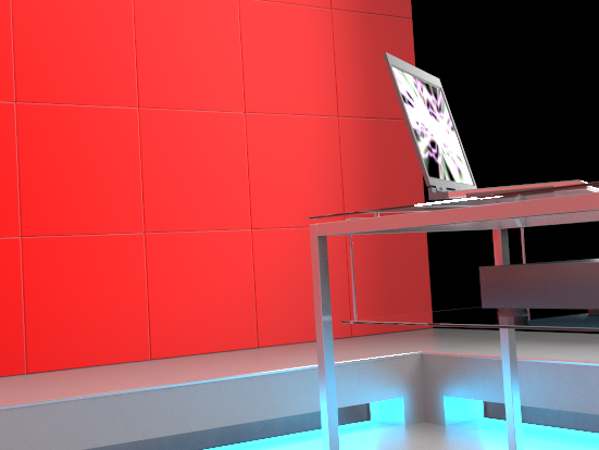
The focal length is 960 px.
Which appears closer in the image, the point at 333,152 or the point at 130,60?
the point at 130,60

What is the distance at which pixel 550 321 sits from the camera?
62.7 inches

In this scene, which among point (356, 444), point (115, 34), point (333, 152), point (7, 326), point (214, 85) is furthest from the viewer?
point (333, 152)

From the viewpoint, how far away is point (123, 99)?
12.4ft

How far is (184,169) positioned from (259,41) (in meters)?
0.69

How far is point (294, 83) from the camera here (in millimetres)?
4259

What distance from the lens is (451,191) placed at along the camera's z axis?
171 centimetres

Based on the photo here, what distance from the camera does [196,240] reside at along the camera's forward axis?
3924mm

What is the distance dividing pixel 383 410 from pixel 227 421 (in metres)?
0.74

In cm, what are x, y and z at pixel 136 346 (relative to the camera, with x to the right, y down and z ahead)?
(-63, 47, 374)

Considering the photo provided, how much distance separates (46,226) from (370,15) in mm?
1889

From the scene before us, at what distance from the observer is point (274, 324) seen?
13.5ft

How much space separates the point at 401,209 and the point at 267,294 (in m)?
2.39

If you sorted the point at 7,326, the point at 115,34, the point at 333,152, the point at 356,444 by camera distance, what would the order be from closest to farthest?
the point at 356,444 < the point at 7,326 < the point at 115,34 < the point at 333,152

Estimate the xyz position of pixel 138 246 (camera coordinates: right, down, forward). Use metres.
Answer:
(-0.63, 0.08, 3.77)

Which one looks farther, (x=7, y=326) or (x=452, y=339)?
(x=452, y=339)

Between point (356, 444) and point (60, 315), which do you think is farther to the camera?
point (60, 315)

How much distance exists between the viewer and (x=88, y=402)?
109 inches

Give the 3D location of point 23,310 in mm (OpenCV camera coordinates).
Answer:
(-1008, 311, 3494)

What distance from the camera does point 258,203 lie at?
13.5 ft

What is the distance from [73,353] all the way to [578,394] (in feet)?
5.93

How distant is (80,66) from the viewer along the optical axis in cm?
368

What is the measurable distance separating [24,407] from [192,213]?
1411mm
